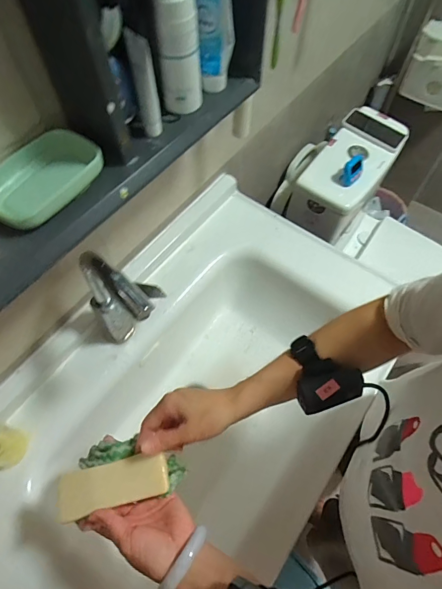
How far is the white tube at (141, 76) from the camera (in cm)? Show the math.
Edges: (132, 30), (154, 137)
Real size: about 11.9 cm
Size in pixels = sqrt((154 - 132)^2 + (137 - 30)^2) = 109 px
Focal length: about 370 px
Distance = focal length * real size / size in pixels = 370 * 11.9 / 109 = 40.4 cm
